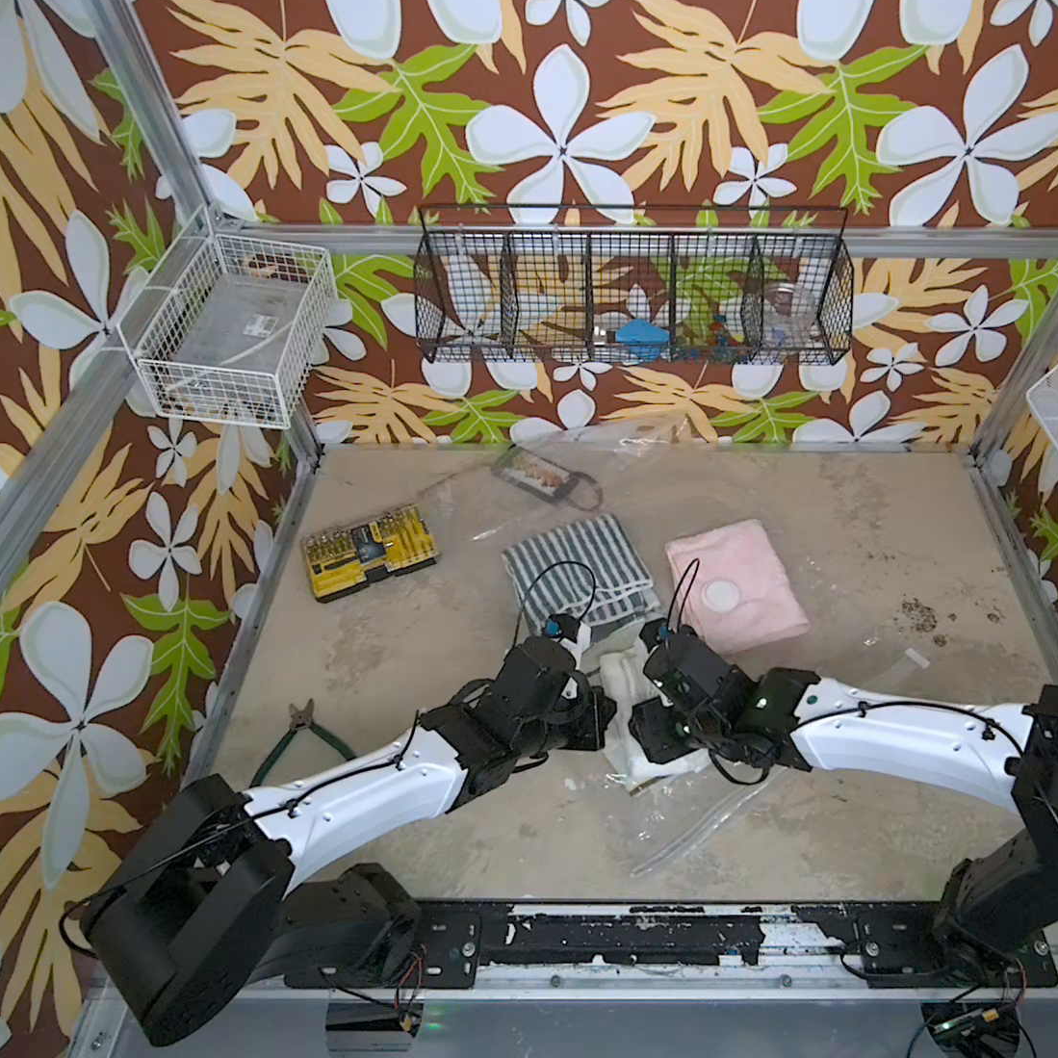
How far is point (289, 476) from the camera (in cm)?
122.5
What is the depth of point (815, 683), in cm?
61.4
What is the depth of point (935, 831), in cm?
83.9
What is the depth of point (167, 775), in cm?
88.0
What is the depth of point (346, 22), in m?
0.769
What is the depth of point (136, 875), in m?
0.438
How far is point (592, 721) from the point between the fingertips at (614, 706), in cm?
10.9
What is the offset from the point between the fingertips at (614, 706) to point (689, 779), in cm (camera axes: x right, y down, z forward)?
9.3, 9.6, 1.9
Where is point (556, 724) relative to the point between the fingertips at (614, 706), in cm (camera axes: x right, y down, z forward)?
-6.0, -1.7, -13.4
